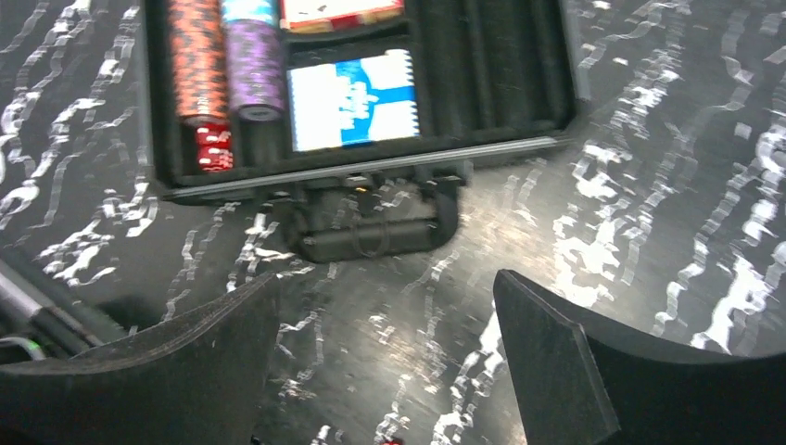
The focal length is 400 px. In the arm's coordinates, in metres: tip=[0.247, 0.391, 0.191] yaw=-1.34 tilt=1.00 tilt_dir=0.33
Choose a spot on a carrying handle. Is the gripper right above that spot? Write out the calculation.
Carrying handle: pixel (383, 238)
Going straight down, the gripper lands at: (422, 275)
Error right in the picture ≈ -0.027 m
Error up in the picture ≈ 0.027 m
Picture right, in the arm's axes = (cos(yaw), sin(yaw)) = (cos(-1.34), sin(-1.34)) = (0.229, -0.973)
Picture up, in the arm's axes = (-sin(yaw), cos(yaw)) = (0.973, 0.229)
Move = error right × picture right + error up × picture up = -0.027 × (0.229, -0.973) + 0.027 × (0.973, 0.229) = (0.020, 0.032) m
New position = tip + move = (0.247, 0.391) + (0.020, 0.032) = (0.267, 0.423) m
Length of the move = √(0.020² + 0.032²) = 0.038 m
Lined up (within 0.02 m)? 0.038 ≥ 0.02, so no
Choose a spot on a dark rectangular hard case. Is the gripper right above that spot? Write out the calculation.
Dark rectangular hard case: pixel (500, 83)
Going straight down, the gripper lands at: (422, 275)
Error right in the picture ≈ 0.065 m
Error up in the picture ≈ 0.146 m
Picture right, in the arm's axes = (cos(yaw), sin(yaw)) = (cos(-1.34), sin(-1.34)) = (0.229, -0.973)
Picture up, in the arm's axes = (-sin(yaw), cos(yaw)) = (0.973, 0.229)
Move = error right × picture right + error up × picture up = 0.065 × (0.229, -0.973) + 0.146 × (0.973, 0.229) = (0.157, -0.030) m
New position = tip + move = (0.247, 0.391) + (0.157, -0.030) = (0.404, 0.361) m
Length of the move = √(0.157² + (-0.030)²) = 0.160 m
Lined up (within 0.02 m)? 0.160 ≥ 0.02, so no
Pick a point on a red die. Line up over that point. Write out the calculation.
Red die: pixel (214, 157)
Going straight down, the gripper lands at: (422, 275)
Error right in the picture ≈ -0.161 m
Error up in the picture ≈ 0.094 m
Picture right, in the arm's axes = (cos(yaw), sin(yaw)) = (cos(-1.34), sin(-1.34)) = (0.229, -0.973)
Picture up, in the arm's axes = (-sin(yaw), cos(yaw)) = (0.973, 0.229)
Move = error right × picture right + error up × picture up = -0.161 × (0.229, -0.973) + 0.094 × (0.973, 0.229) = (0.055, 0.178) m
New position = tip + move = (0.247, 0.391) + (0.055, 0.178) = (0.302, 0.569) m
Length of the move = √(0.055² + 0.178²) = 0.186 m
Lined up to begin with (within 0.02 m)? 0.186 ≥ 0.02, so no
